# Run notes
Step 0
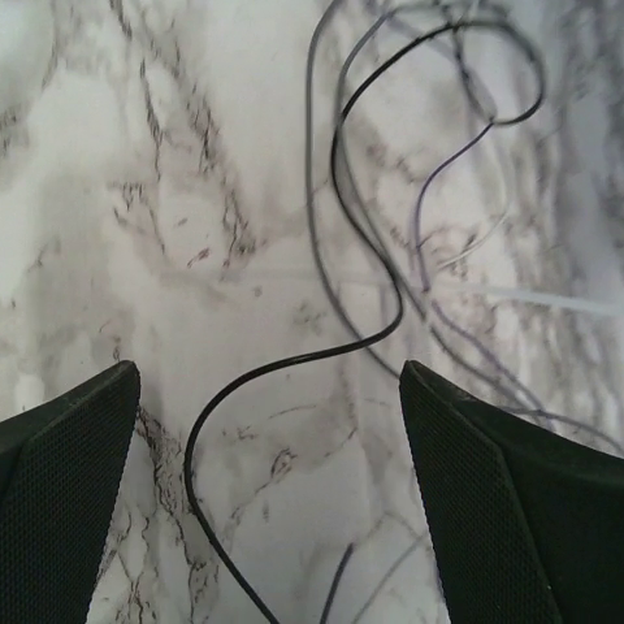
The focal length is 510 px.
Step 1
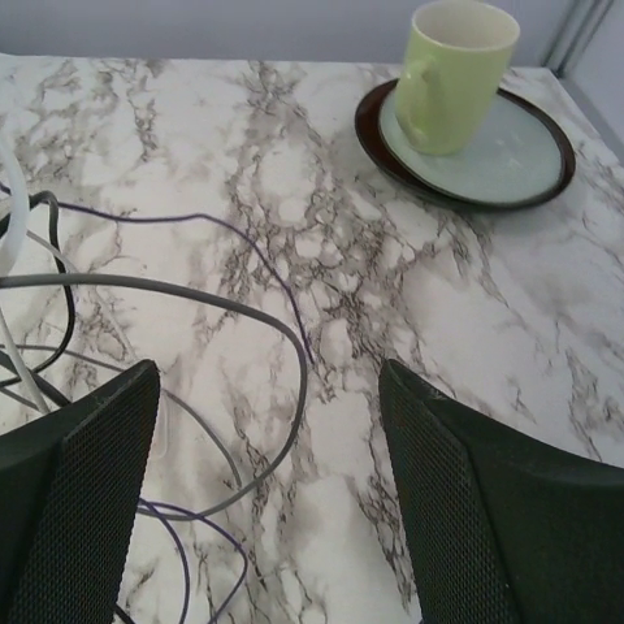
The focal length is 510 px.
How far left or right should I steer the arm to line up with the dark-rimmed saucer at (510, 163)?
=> Right: 21.6 cm.
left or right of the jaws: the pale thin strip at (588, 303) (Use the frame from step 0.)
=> Right.
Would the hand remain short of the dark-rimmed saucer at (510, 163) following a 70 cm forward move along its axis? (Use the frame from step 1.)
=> No.
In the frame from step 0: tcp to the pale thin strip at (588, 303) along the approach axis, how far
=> 11.9 cm.
